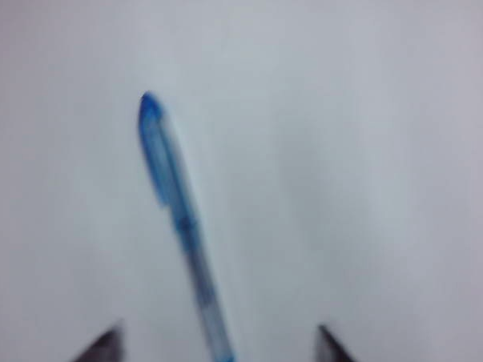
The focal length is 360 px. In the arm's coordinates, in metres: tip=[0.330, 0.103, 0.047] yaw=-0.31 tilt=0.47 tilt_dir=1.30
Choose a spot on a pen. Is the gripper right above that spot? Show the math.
Pen: pixel (183, 227)
Spot straight below the gripper: (233, 247)
Gap right in the picture ≈ -0.025 m
Gap up in the picture ≈ 0.011 m
Picture right, in the arm's axes = (cos(yaw), sin(yaw)) = (cos(-0.31), sin(-0.31)) = (0.952, -0.305)
Picture up, in the arm's axes = (-sin(yaw), cos(yaw)) = (0.305, 0.952)
Move = gap right × picture right + gap up × picture up = -0.025 × (0.952, -0.305) + 0.011 × (0.305, 0.952) = (-0.020, 0.018) m
New position = tip + move = (0.330, 0.103) + (-0.020, 0.018) = (0.310, 0.121) m
Distance to move = √((-0.020)² + 0.018²) = 0.027 m
Lined up (within 0.02 m)? 0.027 ≥ 0.02, so no
